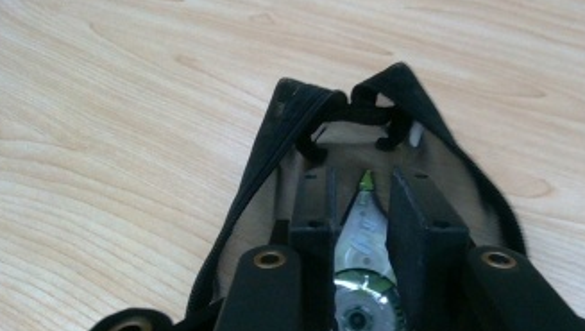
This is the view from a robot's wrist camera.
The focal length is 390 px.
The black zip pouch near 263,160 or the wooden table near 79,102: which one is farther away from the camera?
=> The wooden table.
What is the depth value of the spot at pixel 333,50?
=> 27.1 cm.
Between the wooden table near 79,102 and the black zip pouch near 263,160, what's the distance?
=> 19.8 cm.
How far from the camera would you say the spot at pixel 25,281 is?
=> 21.9 cm.
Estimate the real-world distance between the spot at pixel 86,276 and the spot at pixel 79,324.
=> 2.5 cm.
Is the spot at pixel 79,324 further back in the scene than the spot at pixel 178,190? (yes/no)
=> No.
